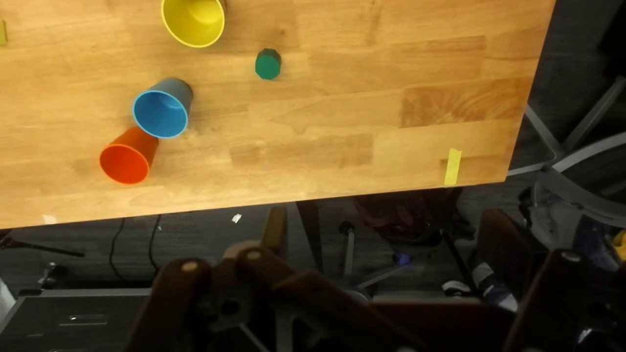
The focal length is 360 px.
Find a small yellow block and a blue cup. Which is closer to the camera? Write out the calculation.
Small yellow block: pixel (455, 153), depth ≈ 68.6 cm
Blue cup: pixel (162, 105), depth ≈ 58.4 cm
Compare the depths: 58.4 < 68.6
Closer to the camera: blue cup
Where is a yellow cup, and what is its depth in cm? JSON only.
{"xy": [194, 17], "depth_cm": 51.9}
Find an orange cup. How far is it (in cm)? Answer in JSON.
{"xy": [127, 155], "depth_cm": 61.0}
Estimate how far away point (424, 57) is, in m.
0.578
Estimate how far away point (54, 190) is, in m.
0.694
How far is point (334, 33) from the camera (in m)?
0.549
